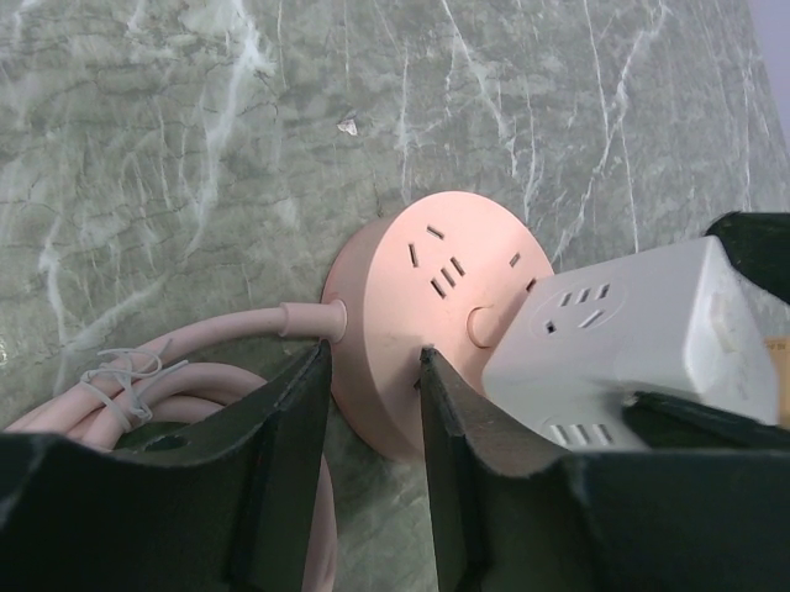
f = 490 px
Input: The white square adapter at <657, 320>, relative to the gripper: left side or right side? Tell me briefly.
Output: I'm going with right.
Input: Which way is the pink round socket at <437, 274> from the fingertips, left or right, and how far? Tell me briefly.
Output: 0.8 in to the right or so.
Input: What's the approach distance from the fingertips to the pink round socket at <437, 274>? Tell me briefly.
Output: Still 1.1 in.
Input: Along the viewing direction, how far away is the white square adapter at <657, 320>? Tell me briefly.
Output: Estimated at 4.7 in.
